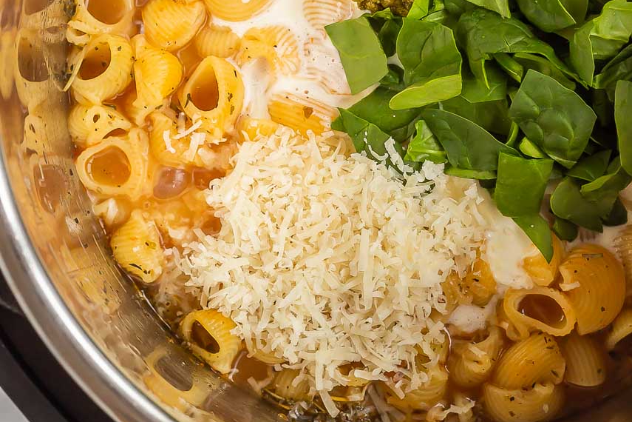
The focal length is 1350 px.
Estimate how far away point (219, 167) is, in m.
0.399
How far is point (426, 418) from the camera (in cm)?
39.2
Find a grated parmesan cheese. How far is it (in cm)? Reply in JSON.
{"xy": [333, 257], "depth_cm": 38.4}
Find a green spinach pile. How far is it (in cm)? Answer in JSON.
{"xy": [575, 9], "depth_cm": 37.9}
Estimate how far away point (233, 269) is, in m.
0.382
